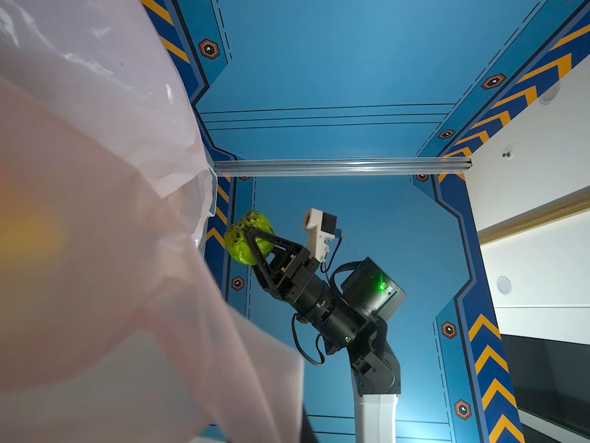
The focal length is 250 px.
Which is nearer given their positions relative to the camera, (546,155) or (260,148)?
(260,148)

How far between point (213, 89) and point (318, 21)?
30.0cm

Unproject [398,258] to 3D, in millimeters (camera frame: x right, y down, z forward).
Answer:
(347, 119, 882)

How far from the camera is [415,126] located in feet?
2.589

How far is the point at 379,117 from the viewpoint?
0.748 metres

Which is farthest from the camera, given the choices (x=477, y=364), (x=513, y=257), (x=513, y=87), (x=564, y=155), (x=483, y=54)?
(x=513, y=257)

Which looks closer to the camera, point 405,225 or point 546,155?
point 405,225

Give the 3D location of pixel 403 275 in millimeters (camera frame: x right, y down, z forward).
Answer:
(357, 170, 867)

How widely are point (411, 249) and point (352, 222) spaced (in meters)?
0.214

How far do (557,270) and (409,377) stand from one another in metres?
1.674

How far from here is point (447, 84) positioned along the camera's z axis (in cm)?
64.8

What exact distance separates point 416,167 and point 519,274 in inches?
67.96

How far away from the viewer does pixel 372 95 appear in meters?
0.672

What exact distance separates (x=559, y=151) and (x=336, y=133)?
1.822m

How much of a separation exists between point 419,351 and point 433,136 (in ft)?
2.077

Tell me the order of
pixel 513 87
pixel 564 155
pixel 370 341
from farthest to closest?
pixel 564 155 → pixel 513 87 → pixel 370 341

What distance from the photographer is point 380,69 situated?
0.601 meters

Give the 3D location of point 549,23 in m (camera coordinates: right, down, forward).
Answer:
(0.489, -0.357, 0.522)

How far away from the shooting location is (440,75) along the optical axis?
0.623 meters

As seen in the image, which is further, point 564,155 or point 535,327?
point 535,327

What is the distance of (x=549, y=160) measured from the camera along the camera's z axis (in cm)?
181.1

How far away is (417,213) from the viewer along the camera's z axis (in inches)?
36.60

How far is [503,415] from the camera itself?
757 millimetres
